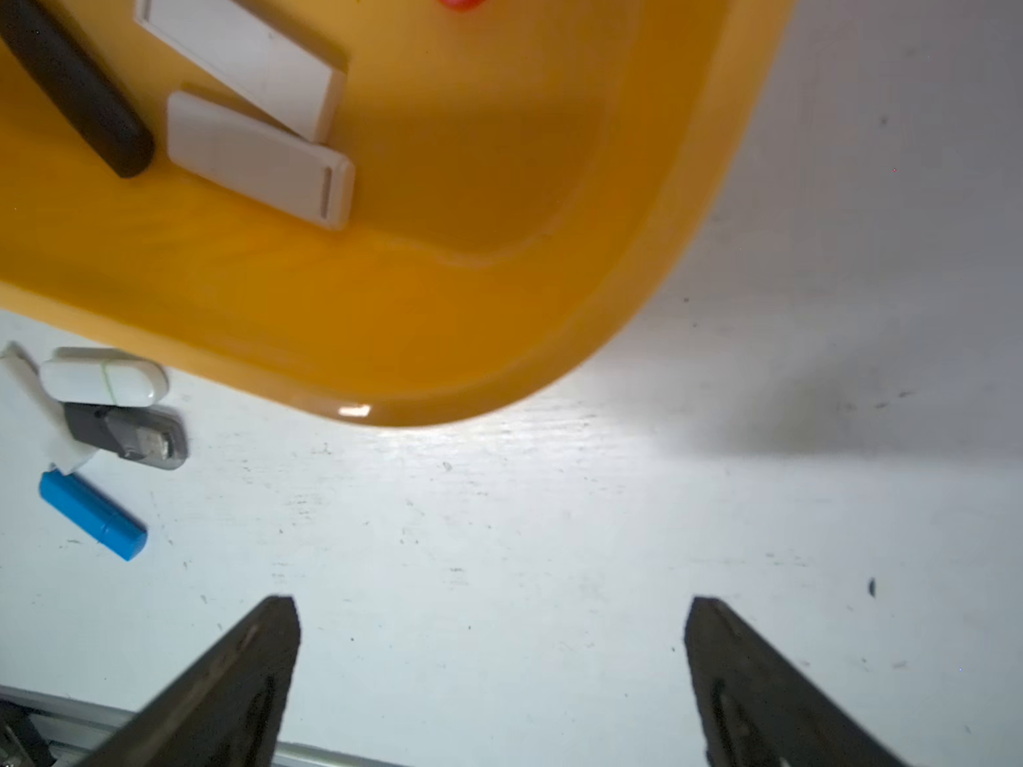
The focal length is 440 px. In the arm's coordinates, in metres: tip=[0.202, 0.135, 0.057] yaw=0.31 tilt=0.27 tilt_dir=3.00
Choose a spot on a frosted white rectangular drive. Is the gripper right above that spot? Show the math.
Frosted white rectangular drive: pixel (191, 16)
Spot straight below the gripper: (519, 480)
Gap right in the picture ≈ -0.089 m
Gap up in the picture ≈ 0.122 m
Picture right, in the arm's axes = (cos(yaw), sin(yaw)) = (cos(0.31), sin(0.31)) = (0.952, 0.305)
Picture up, in the arm's axes = (-sin(yaw), cos(yaw)) = (-0.305, 0.952)
Move = gap right · picture right + gap up · picture up = -0.089 · (0.952, 0.305) + 0.122 · (-0.305, 0.952) = (-0.122, 0.089) m
Target = tip + move = (0.202, 0.135) + (-0.122, 0.089) = (0.080, 0.224) m
Length of the move = √((-0.122)² + 0.089²) = 0.151 m
Lined up (within 0.02 m)? 0.151 ≥ 0.02, so no
